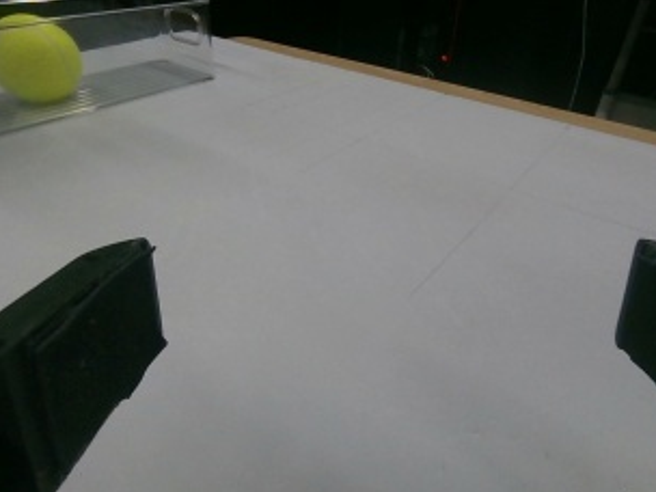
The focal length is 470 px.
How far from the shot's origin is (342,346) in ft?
0.624

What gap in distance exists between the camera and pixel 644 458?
0.499ft

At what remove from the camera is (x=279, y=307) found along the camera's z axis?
0.681ft

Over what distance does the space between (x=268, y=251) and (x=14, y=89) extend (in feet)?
0.806

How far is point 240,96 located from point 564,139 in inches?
11.23

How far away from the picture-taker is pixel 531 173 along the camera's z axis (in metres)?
0.322

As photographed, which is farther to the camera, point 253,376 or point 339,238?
point 339,238

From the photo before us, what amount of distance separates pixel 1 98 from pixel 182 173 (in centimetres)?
15.0

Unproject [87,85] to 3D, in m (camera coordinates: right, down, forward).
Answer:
(-0.191, -0.128, 0.378)

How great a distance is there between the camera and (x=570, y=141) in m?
0.372

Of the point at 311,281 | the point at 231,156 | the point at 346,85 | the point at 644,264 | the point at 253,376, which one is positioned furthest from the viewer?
the point at 346,85

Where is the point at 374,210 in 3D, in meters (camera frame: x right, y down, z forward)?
(0.028, -0.021, 0.276)

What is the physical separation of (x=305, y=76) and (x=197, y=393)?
397 mm

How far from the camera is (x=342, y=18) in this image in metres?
1.431

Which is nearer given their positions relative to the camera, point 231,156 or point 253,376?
point 253,376

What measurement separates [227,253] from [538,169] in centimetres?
22.6

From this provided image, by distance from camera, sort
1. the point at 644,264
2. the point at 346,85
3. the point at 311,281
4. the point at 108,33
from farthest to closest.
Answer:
the point at 346,85, the point at 108,33, the point at 311,281, the point at 644,264

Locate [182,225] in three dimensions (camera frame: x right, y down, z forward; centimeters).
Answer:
(-7.9, -1.1, 25.8)

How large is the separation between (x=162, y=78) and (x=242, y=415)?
1.176 feet

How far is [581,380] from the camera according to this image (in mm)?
178

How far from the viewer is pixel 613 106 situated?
1457 millimetres

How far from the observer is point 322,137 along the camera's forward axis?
362 mm

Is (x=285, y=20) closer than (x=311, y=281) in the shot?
No
